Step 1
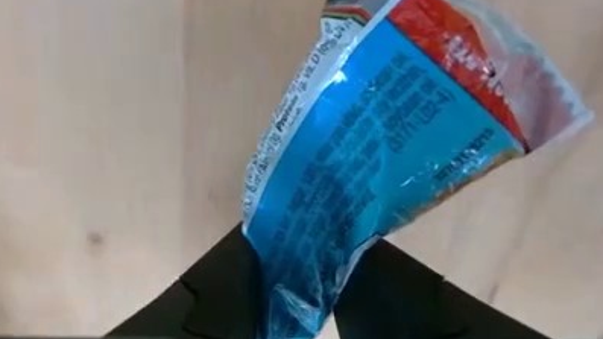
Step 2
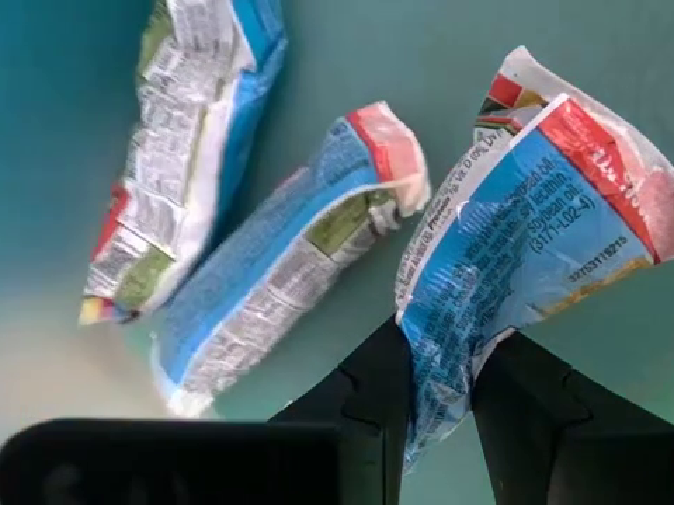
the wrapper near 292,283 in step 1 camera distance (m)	0.085
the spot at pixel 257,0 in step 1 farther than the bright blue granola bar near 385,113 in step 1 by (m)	0.038
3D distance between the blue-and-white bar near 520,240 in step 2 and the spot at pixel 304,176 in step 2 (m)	0.064
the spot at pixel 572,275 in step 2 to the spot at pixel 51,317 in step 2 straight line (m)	0.206
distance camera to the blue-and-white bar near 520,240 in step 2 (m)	0.073
